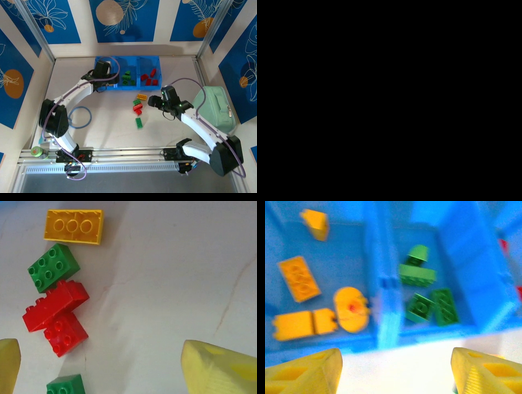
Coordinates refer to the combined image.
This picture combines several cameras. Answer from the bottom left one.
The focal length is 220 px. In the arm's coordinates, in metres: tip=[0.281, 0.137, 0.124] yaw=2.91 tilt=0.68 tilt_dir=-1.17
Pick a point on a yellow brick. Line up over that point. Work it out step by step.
Yellow brick: pixel (74, 226)
Spot straight below the gripper: (154, 316)
Error right in the image ≈ -0.074 m
Error up in the image ≈ 0.086 m
Image right, in the arm's axes = (cos(yaw), sin(yaw)) = (cos(2.91), sin(2.91)) = (-0.973, 0.230)
Image up, in the arm's axes = (-sin(yaw), cos(yaw)) = (-0.230, -0.973)
Move = error right · image right + error up · image up = -0.074 · (-0.973, 0.230) + 0.086 · (-0.230, -0.973) = (0.052, -0.101) m
Target = tip + move = (0.281, 0.137) + (0.052, -0.101) = (0.333, 0.036) m
Distance to move = √(0.052² + (-0.101)²) = 0.114 m
Lined up before the move (within 0.02 m)? 0.114 ≥ 0.02, so no
